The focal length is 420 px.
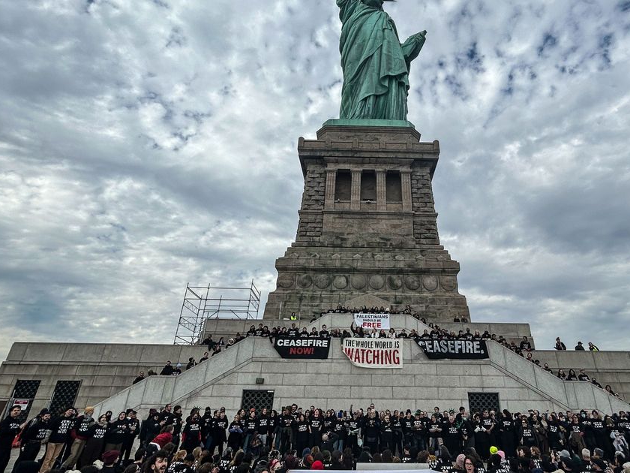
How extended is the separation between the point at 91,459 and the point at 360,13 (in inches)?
1755

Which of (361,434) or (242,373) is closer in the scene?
(361,434)

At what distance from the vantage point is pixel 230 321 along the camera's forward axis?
2519 centimetres

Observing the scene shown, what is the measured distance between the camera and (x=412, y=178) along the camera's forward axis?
1373 inches

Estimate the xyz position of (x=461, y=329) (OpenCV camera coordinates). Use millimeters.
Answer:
(8077, 5122, 21984)

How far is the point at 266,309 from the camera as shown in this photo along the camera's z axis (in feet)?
93.0

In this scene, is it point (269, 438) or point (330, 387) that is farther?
point (330, 387)

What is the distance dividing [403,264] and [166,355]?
16.2m

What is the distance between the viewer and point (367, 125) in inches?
1467

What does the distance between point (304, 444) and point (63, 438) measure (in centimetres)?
646

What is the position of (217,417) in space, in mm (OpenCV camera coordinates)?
(-2940, 5624, 13440)

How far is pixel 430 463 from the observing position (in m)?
9.10

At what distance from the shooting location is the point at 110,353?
73.0 feet

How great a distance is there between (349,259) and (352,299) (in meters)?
3.44

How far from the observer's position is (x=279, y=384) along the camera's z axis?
17.7m

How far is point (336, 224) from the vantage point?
3305cm

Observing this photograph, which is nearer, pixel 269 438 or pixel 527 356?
pixel 269 438

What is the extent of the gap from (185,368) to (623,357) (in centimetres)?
2190

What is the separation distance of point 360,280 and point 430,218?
844 centimetres

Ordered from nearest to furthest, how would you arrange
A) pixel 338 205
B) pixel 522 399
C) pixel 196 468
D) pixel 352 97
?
pixel 196 468
pixel 522 399
pixel 338 205
pixel 352 97

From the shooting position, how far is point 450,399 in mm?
16728

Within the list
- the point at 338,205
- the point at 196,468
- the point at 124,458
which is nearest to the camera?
the point at 196,468

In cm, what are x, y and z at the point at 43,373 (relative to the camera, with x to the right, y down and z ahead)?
(-1292, 660, 2199)
